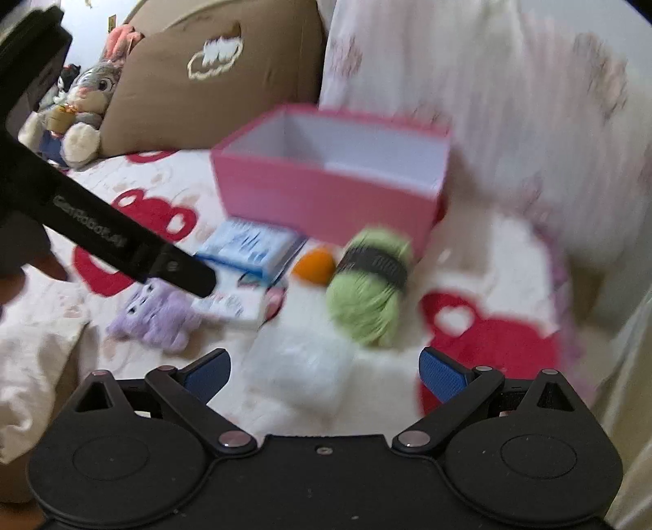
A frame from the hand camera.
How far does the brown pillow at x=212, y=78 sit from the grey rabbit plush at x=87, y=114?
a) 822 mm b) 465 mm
b
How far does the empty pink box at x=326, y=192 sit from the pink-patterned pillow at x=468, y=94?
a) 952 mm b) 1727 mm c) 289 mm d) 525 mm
c
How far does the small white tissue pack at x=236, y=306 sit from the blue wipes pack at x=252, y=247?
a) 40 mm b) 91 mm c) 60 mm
b
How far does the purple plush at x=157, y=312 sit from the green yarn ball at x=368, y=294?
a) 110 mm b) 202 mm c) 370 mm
b
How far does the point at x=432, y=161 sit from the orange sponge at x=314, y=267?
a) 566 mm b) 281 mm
b
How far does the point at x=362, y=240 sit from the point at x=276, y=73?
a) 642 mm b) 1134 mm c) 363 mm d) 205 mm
c
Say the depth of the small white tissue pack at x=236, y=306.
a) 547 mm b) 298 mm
b
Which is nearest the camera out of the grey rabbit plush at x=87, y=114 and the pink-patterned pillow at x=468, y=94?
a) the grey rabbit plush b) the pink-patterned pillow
b
